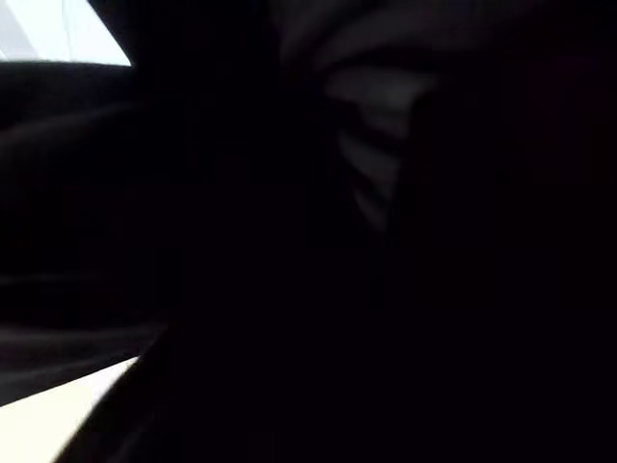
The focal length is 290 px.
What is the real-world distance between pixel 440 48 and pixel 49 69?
0.113m

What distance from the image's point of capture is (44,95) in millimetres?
90

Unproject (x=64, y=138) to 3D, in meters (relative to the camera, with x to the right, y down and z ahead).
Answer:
(-0.079, -0.032, 0.092)

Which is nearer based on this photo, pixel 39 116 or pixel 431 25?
pixel 431 25

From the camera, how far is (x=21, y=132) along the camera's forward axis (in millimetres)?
90

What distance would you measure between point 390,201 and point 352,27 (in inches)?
1.85

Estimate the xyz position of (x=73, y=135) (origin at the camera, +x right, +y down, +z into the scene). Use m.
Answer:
(-0.076, -0.033, 0.093)

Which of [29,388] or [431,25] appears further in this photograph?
[29,388]

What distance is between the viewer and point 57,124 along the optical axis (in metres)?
0.092

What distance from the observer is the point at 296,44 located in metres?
0.087

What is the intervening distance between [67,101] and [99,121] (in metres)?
0.011

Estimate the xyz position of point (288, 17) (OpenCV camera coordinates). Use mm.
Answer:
(-8, -65, 86)

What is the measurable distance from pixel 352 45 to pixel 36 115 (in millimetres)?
98

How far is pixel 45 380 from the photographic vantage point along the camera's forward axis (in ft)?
0.327

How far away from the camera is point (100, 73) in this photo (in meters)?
0.092

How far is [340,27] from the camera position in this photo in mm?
78

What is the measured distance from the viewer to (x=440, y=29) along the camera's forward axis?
6.6 cm

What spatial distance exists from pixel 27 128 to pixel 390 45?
4.32 inches

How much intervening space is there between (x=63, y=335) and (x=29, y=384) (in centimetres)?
2.7

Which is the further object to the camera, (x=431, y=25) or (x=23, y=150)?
(x=23, y=150)

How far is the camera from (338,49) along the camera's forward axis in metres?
0.080
